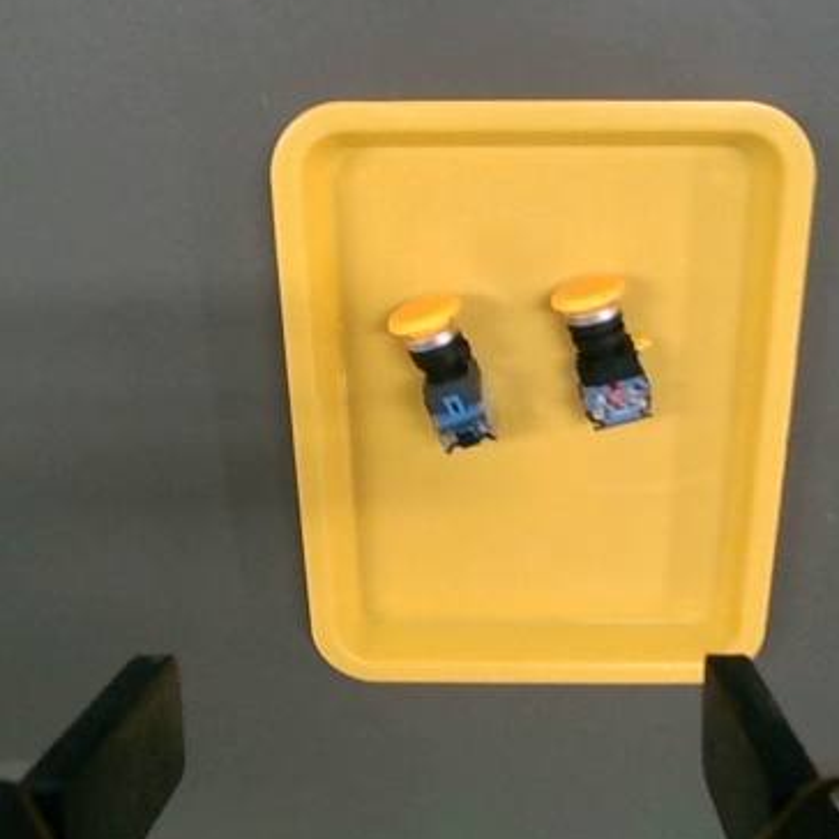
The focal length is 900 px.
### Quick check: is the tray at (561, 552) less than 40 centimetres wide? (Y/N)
Y

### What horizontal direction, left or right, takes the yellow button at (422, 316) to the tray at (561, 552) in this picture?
right

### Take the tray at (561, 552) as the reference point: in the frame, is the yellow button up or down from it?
up

